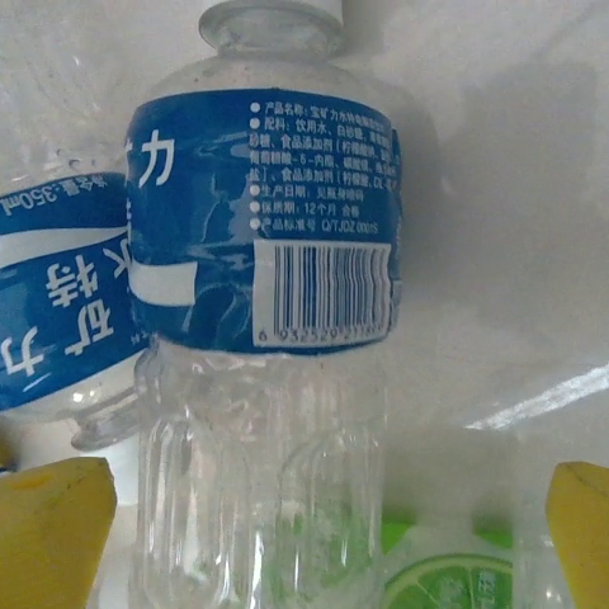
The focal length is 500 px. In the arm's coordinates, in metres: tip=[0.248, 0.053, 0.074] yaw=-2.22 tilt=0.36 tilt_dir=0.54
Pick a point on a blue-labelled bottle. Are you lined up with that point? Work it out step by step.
Blue-labelled bottle: pixel (264, 254)
Going straight down, the gripper lands at: (398, 354)
Gap right in the image ≈ -0.013 m
Gap up in the image ≈ 0.043 m
Image right, in the arm's axes = (cos(yaw), sin(yaw)) = (cos(-2.22), sin(-2.22)) = (-0.605, -0.797)
Image up, in the arm's axes = (-sin(yaw), cos(yaw)) = (0.797, -0.605)
Move = gap right × image right + gap up × image up = -0.013 × (-0.605, -0.797) + 0.043 × (0.797, -0.605) = (0.042, -0.016) m
Goal = tip + move = (0.248, 0.053) + (0.042, -0.016) = (0.290, 0.037) m
Length of the move = √(0.042² + (-0.016)²) = 0.045 m
Lined up (within 0.02 m)? 0.045 ≥ 0.02, so no
